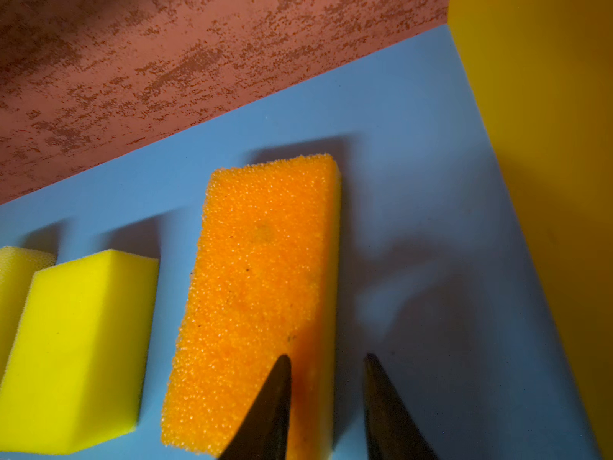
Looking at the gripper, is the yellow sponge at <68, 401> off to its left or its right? left
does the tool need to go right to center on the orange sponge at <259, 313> No.
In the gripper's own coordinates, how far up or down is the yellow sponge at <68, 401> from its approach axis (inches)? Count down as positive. 1.2
